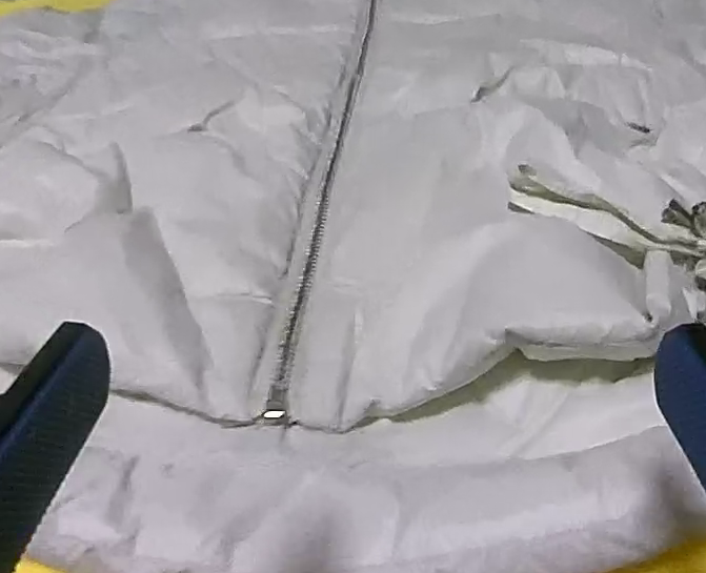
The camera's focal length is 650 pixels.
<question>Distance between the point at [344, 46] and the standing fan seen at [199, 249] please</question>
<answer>I don't see a standing fan.</answer>
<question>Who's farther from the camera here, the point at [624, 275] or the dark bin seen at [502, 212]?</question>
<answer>I'd need a view that shows the dark bin, and this one doesn't.</answer>
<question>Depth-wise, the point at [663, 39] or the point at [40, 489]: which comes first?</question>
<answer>The point at [40, 489]</answer>
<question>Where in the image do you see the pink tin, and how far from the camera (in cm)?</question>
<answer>I don't see the pink tin anywhere in the frame.</answer>
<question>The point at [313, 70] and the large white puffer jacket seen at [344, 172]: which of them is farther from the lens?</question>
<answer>The point at [313, 70]</answer>
